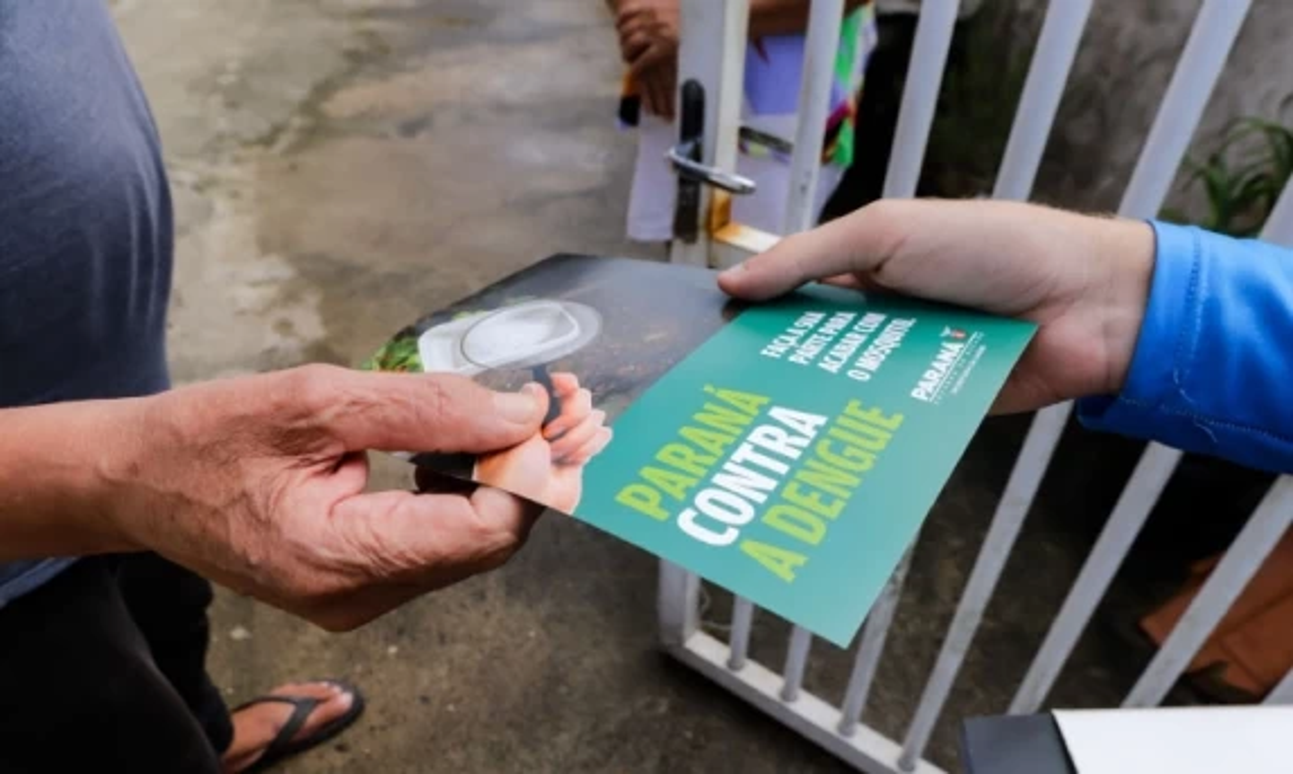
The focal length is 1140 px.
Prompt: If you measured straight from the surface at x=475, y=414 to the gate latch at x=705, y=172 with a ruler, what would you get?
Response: Around 0.573 metres.

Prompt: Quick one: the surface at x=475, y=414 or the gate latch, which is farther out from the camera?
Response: The gate latch.

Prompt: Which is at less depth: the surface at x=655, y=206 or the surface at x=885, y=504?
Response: The surface at x=885, y=504.

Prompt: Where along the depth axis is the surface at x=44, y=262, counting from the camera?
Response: Around 0.874 metres.

